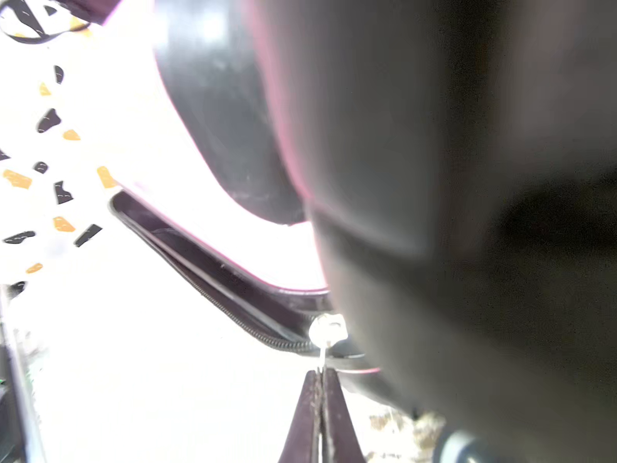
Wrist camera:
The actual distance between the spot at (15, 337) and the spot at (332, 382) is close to 535 millimeters.
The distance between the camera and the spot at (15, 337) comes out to 393 millimeters.
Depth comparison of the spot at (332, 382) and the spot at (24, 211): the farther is the spot at (24, 211).
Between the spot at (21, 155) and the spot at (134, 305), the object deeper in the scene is the spot at (21, 155).
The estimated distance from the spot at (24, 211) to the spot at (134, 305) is 388 millimeters.
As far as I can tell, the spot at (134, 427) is 240 millimeters from the camera.
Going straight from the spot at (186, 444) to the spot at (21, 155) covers 600 millimeters.
